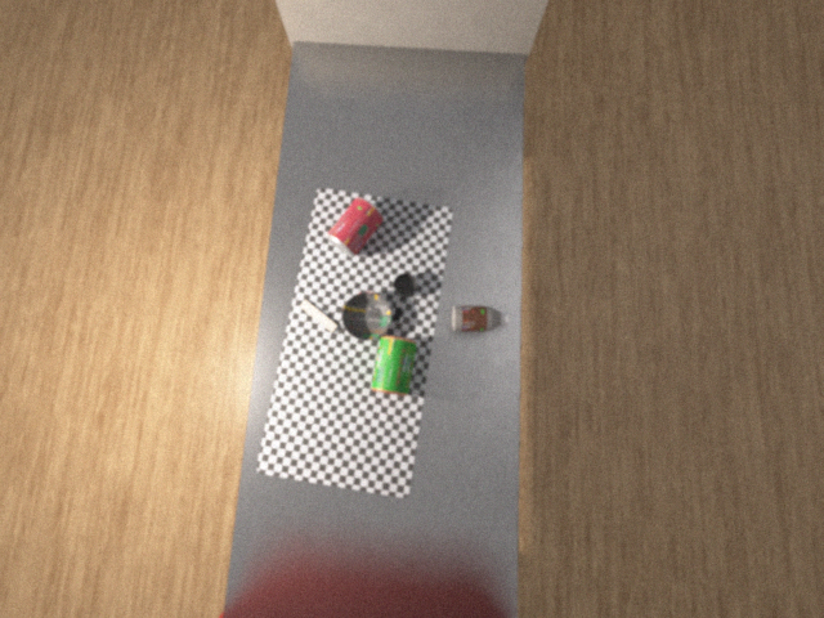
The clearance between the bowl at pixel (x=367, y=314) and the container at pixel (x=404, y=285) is 2.9 centimetres.
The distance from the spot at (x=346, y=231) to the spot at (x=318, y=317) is 19.2 centimetres.
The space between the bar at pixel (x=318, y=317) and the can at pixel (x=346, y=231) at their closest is 13.0 centimetres.
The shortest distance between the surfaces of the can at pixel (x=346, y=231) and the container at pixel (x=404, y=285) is 9.6 centimetres.
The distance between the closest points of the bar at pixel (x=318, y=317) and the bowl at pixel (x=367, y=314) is 1.9 centimetres.
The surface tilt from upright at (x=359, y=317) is 89°.
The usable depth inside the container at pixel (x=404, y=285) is 2.0 centimetres.
